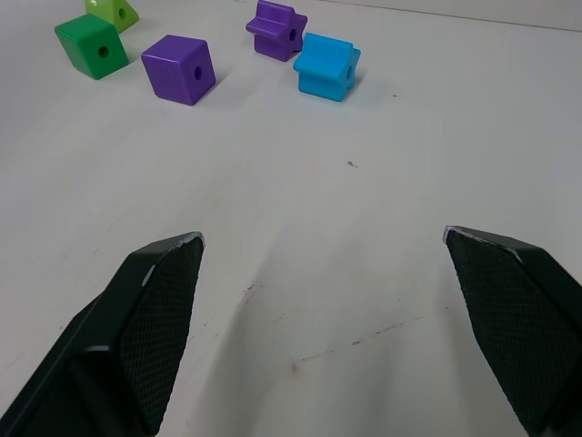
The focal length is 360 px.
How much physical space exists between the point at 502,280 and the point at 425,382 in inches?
2.19

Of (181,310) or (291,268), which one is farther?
(291,268)

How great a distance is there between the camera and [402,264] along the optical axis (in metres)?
0.143

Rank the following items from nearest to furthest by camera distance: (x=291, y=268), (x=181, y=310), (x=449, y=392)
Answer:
(x=181, y=310)
(x=449, y=392)
(x=291, y=268)

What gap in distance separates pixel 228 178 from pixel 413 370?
0.384 ft

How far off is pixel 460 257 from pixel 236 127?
5.83 inches

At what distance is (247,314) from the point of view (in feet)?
0.437

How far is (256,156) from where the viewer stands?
0.620 ft

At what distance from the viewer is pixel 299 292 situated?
13.8 centimetres

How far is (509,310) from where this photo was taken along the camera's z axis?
2.93 inches

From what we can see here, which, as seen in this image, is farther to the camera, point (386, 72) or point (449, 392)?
point (386, 72)

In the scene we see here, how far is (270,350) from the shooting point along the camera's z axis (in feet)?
0.409

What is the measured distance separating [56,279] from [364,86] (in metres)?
0.196

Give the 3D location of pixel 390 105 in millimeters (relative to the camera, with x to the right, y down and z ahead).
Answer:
(59, -66, 211)

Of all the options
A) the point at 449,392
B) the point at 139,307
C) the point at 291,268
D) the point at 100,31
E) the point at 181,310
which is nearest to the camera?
the point at 139,307

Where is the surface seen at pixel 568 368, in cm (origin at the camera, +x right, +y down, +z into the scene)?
(4.7, 2.6, 6.0)

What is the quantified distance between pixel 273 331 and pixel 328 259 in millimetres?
37

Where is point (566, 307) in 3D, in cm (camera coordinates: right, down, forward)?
(4.8, 1.6, 6.1)

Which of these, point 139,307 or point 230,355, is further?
point 230,355

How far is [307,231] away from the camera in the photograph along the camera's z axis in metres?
0.156

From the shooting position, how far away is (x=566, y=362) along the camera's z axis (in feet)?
0.196

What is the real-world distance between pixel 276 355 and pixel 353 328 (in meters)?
0.029

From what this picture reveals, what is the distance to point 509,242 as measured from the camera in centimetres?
8.0
